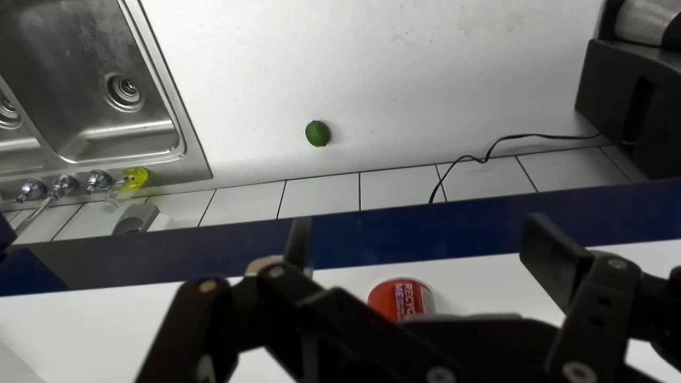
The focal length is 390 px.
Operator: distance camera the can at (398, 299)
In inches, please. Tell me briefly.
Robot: About 12.1 in from the camera.
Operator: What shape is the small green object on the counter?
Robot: It is roundish, like a small lime.
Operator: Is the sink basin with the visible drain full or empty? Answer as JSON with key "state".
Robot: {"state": "empty"}
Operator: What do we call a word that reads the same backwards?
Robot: A palindrome
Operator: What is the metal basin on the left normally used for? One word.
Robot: Washing
